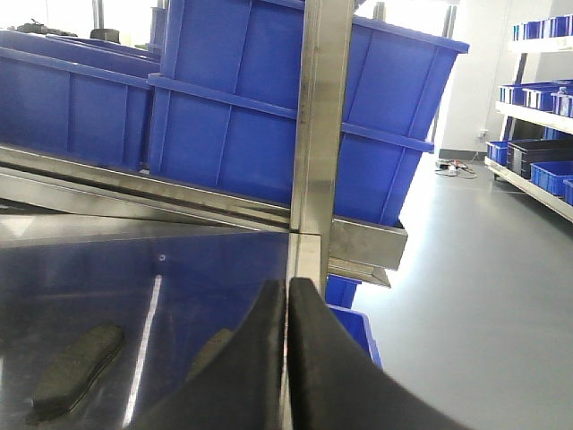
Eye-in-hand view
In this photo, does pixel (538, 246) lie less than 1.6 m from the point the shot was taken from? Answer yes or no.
No

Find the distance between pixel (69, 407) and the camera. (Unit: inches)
Pixel (69, 407) sits 12.9 in from the camera.

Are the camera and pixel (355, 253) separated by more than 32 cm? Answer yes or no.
Yes

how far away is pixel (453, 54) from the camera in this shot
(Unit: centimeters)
Along the camera's viewing axis, pixel (453, 54) is 67.9 cm out.

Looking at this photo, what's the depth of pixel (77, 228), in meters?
From the viewpoint of this photo, pixel (77, 228) is 0.639 m away.

